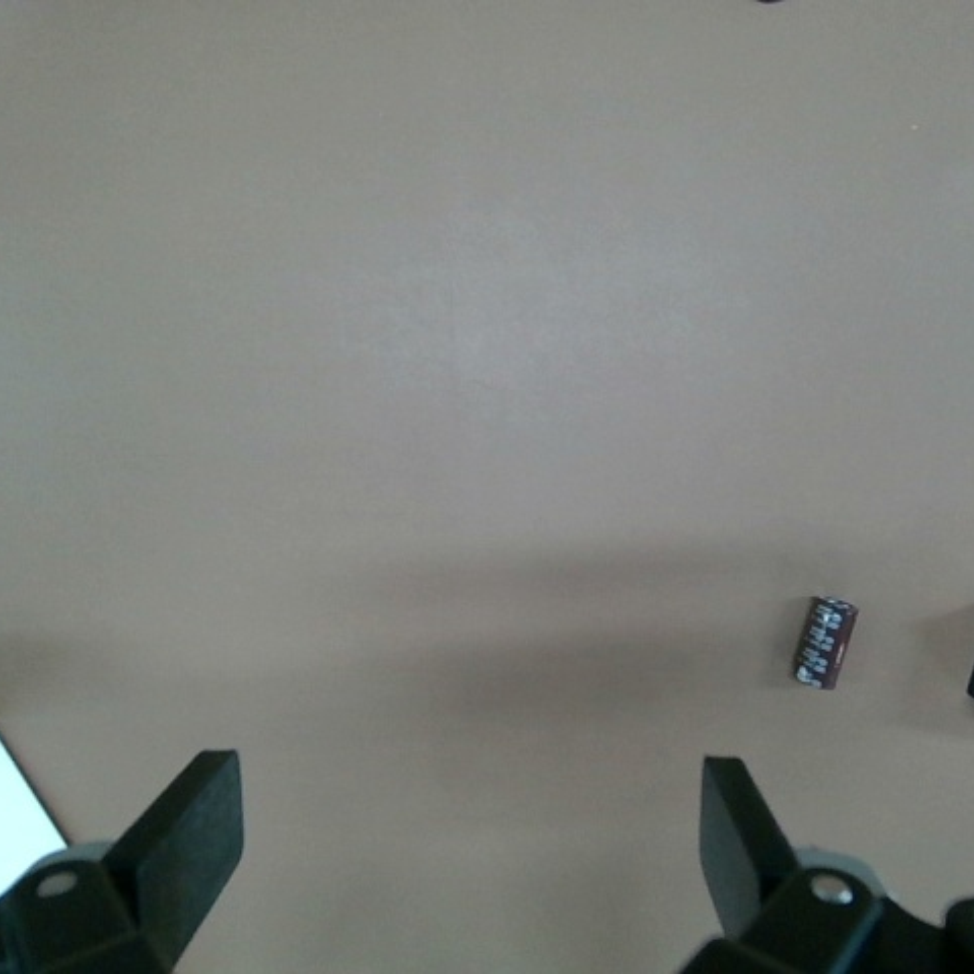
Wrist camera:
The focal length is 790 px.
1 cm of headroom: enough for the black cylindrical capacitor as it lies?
no

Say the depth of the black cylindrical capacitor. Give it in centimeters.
approx. 55.6 cm

